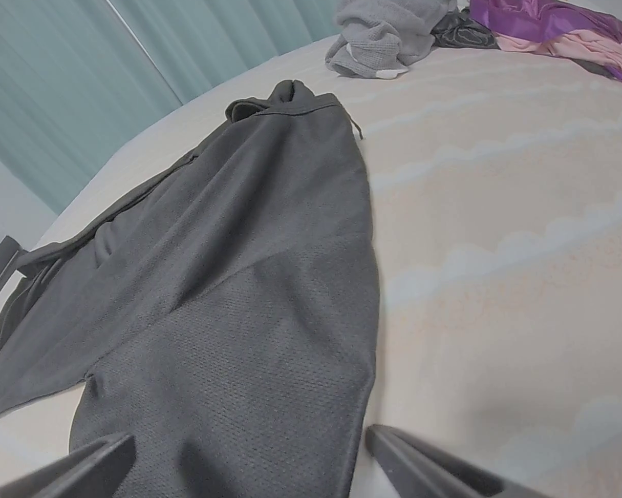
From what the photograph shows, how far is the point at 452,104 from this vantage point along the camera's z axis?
0.216 m

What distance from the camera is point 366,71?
0.317m

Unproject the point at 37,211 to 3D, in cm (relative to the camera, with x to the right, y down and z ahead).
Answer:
(-224.4, -46.3, 151.7)

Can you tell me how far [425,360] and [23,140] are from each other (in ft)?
8.435

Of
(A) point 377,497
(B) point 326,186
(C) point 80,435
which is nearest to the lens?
(A) point 377,497

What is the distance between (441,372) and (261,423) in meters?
0.065

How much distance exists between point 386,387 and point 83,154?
225.1 centimetres

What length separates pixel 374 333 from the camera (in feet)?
0.324

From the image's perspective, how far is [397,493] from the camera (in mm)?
59

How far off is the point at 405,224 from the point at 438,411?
3.48 inches

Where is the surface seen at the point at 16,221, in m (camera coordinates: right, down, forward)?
(-2.280, -0.377, 1.319)

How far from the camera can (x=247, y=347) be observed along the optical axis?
10.4cm

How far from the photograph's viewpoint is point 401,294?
11.0cm

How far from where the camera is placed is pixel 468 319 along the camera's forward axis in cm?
9.4

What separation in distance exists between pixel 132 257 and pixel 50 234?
28.35 inches

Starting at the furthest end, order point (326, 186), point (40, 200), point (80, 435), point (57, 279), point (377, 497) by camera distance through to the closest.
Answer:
point (40, 200), point (57, 279), point (326, 186), point (80, 435), point (377, 497)

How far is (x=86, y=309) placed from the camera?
163 millimetres

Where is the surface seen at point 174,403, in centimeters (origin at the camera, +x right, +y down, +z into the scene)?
(-5.6, 6.5, 9.0)

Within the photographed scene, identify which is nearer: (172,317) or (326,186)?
(172,317)

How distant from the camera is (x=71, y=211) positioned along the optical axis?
0.594 m

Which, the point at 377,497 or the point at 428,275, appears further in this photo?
the point at 428,275

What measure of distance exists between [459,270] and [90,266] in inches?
13.12
